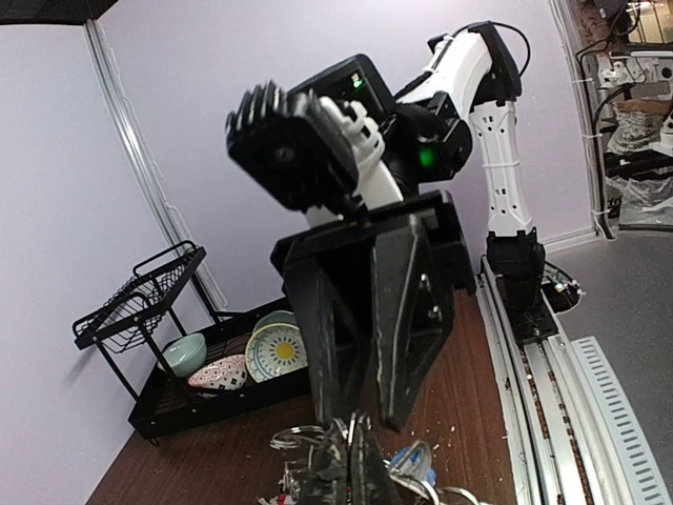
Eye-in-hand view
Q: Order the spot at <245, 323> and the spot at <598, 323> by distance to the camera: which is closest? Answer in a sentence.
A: It's the spot at <598, 323>.
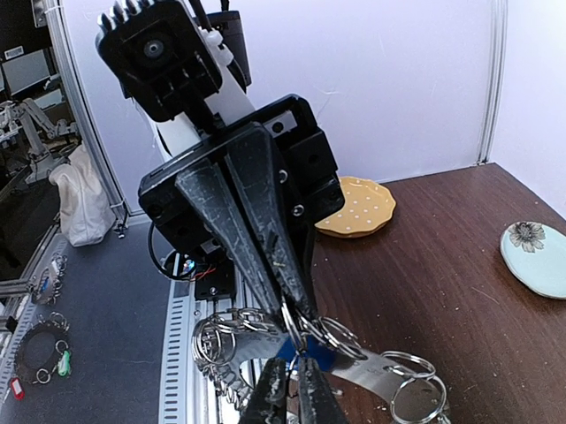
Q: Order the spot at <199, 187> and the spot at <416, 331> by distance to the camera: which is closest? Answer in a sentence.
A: It's the spot at <199, 187>.
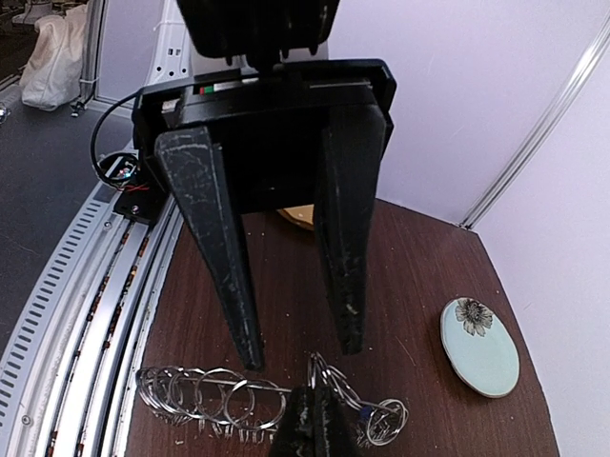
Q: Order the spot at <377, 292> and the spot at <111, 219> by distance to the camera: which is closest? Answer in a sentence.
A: It's the spot at <111, 219>.
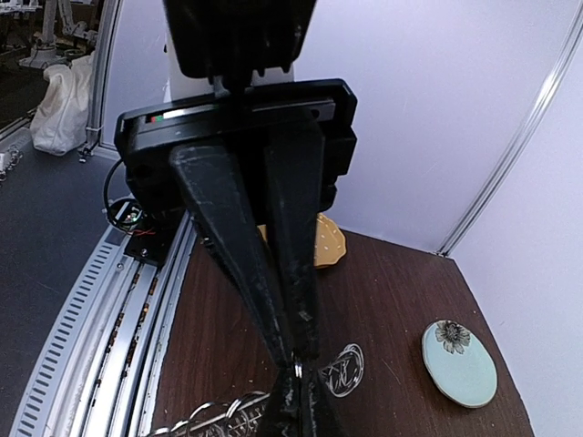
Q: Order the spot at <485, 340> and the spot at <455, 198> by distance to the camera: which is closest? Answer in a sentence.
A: It's the spot at <485, 340>.
